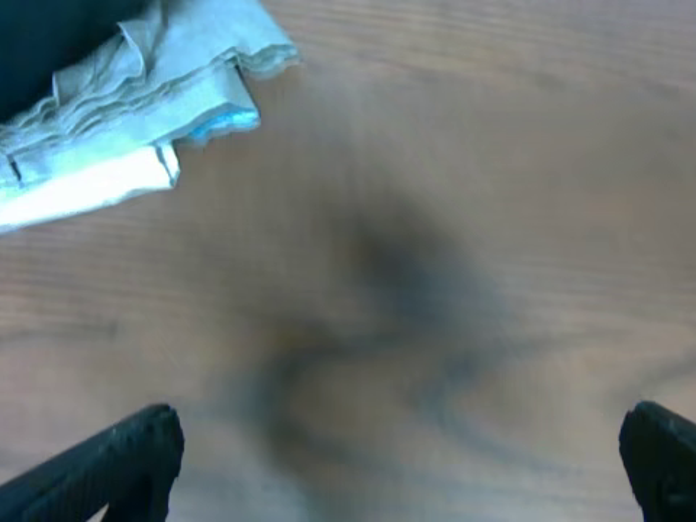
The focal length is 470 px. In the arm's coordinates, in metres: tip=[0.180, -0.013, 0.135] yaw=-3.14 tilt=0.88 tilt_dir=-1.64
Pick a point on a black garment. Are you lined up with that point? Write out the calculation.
Black garment: at (9, 41)
Spot straight below the gripper: (371, 454)
Offset right in the image: about -0.187 m
Offset up in the image: about 0.180 m
Image right, in the arm's axes = (cos(yaw), sin(yaw)) = (cos(-3.14), sin(-3.14)) = (-1.000, -0.002)
Image up, in the arm's axes = (-sin(yaw), cos(yaw)) = (0.002, -1.000)
Move = offset right * image right + offset up * image up = -0.187 * (-1.000, -0.002) + 0.180 * (0.002, -1.000) = (0.187, -0.180) m
Goal = tip + move = (0.180, -0.013) + (0.187, -0.180) = (0.367, -0.193) m
Distance to move = sqrt(0.187^2 + (-0.180)^2) = 0.260 m
Lined up (within 0.02 m)? 0.260 >= 0.02, so no
